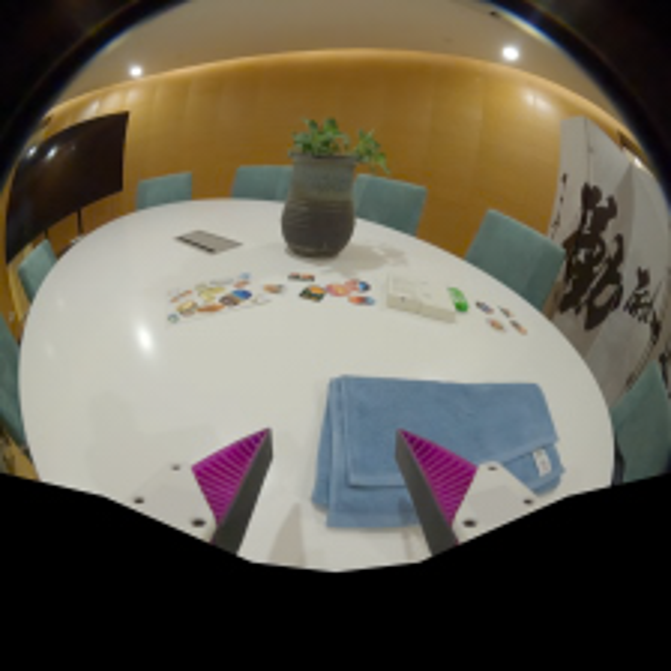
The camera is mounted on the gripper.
<question>what depth is the potted plant at
Give it in centimeters. Format: JSON</question>
<answer>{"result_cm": 57.4}</answer>
<question>What is the depth value of the white oval table near (151, 375) (centimeters)? Format: JSON</question>
<answer>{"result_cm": 31.0}</answer>
<question>Where in the image do you see a blue towel, and how far from the camera (in centimeters)? Format: JSON</question>
<answer>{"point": [459, 432], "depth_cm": 28.1}</answer>
<question>Please report the distance between the lens and pixel (360, 378). Give it in centimeters. Format: JSON</question>
<answer>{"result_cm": 32.8}</answer>
<question>Camera distance of pixel (172, 226) (centimeters)? Format: JSON</question>
<answer>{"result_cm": 93.1}</answer>
